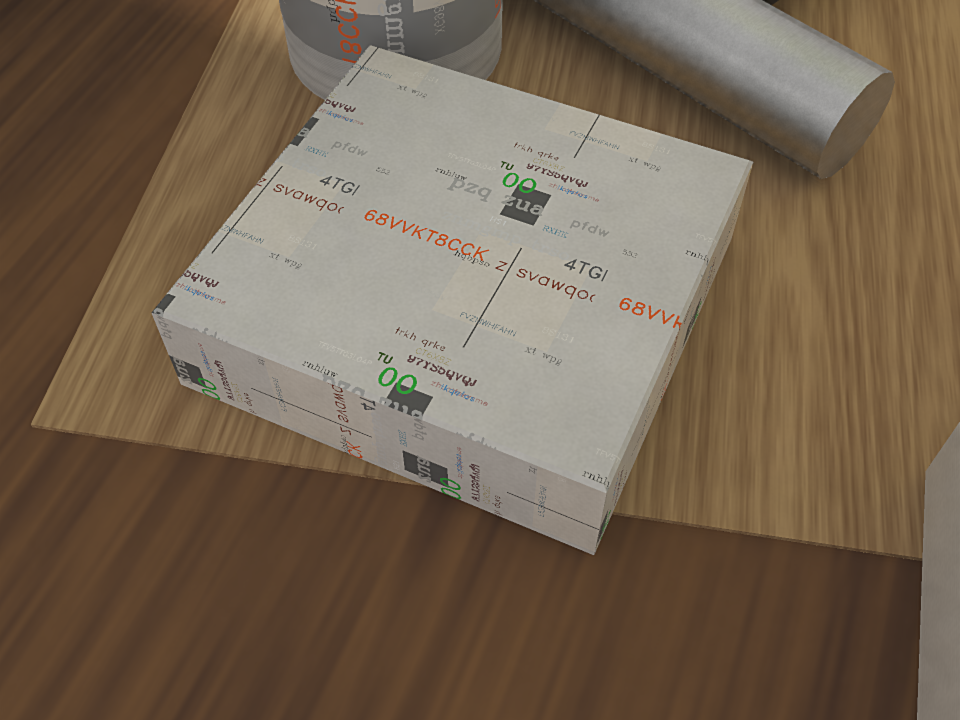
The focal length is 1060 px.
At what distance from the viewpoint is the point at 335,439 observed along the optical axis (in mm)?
200

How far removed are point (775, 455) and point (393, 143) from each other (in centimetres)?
9.8

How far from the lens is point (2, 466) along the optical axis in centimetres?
20.3

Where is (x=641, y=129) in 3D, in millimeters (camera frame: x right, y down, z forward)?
(34, -48, 219)

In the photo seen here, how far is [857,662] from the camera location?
0.591 ft

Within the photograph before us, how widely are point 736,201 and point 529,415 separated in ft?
0.22

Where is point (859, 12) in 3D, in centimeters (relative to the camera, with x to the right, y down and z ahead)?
(10.1, -9.3, 28.2)

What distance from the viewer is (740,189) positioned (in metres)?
0.21

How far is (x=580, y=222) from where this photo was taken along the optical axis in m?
0.20

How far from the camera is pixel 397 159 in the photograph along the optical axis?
0.703ft

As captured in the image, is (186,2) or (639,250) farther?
(186,2)

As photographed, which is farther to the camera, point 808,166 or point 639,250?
point 808,166

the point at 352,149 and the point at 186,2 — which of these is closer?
the point at 352,149

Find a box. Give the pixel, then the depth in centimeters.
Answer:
(462, 288), 19.5 centimeters

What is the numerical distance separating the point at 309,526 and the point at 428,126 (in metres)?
0.09

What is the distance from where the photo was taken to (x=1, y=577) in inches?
7.45

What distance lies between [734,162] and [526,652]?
4.14 inches

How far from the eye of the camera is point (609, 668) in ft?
0.59
